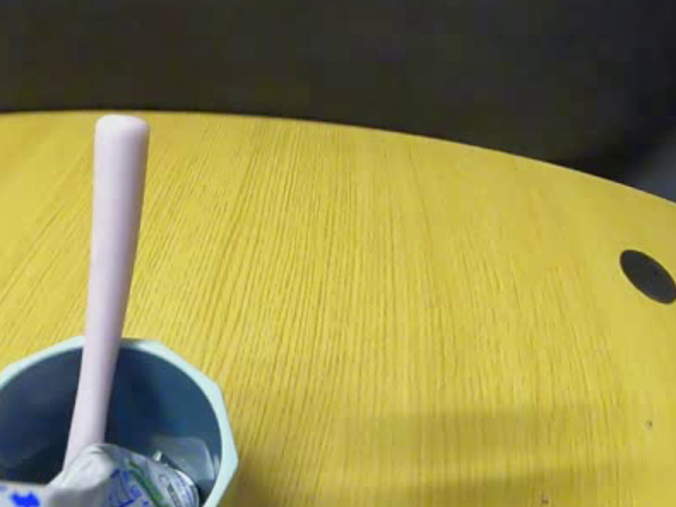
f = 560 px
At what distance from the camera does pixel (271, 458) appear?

Approx. 22.5 cm.

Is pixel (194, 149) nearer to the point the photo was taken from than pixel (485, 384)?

Nope.

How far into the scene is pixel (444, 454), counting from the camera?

Approx. 24.1 cm.

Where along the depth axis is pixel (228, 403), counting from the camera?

Approx. 24.4 cm.

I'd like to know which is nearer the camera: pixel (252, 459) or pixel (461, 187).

Pixel (252, 459).

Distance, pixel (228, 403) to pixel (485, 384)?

Approx. 13.6 cm.

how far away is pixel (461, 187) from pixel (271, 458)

Approx. 29.9 cm.

